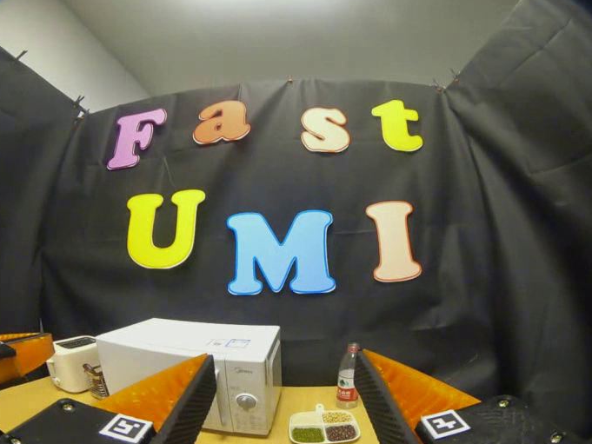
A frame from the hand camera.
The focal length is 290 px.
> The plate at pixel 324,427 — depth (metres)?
0.436
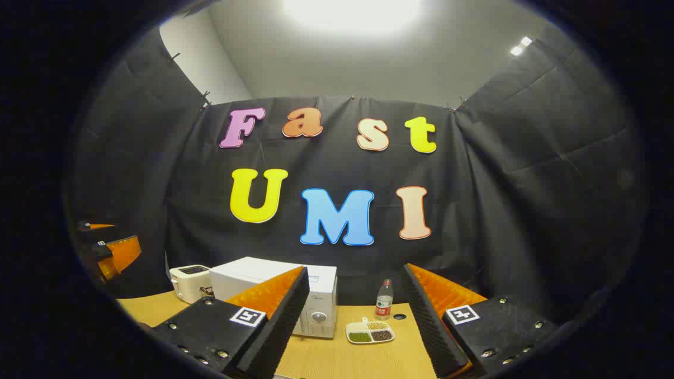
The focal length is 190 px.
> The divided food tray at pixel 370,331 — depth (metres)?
0.453
